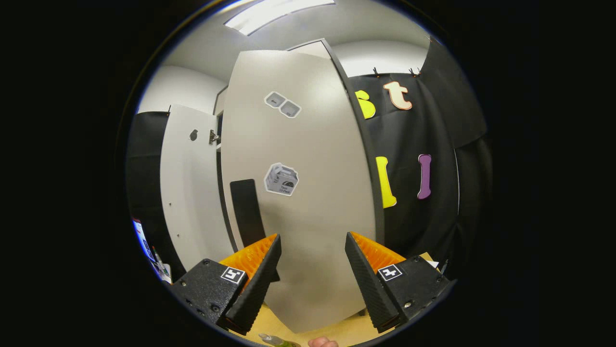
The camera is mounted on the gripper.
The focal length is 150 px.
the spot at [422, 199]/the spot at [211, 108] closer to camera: The spot at [211, 108].
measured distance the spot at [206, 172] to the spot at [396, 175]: 0.884 metres.
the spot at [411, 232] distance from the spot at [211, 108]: 1.258 metres.
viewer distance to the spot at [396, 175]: 0.708 metres.
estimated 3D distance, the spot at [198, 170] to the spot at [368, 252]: 0.463 metres.
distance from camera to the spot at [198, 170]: 0.336 metres.
